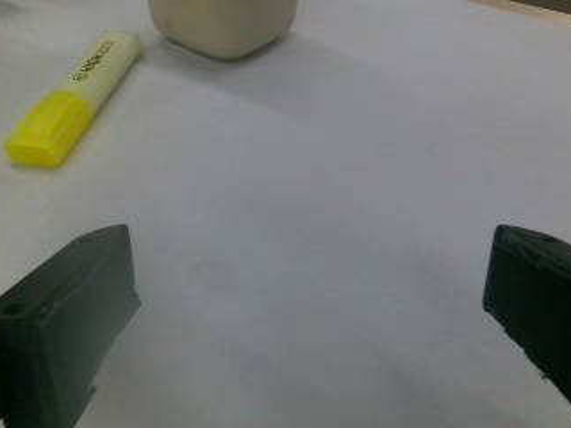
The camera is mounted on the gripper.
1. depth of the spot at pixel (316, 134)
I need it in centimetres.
~20.0 cm
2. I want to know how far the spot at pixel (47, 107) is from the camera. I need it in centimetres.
~17.8 cm
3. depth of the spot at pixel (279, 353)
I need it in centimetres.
~12.3 cm
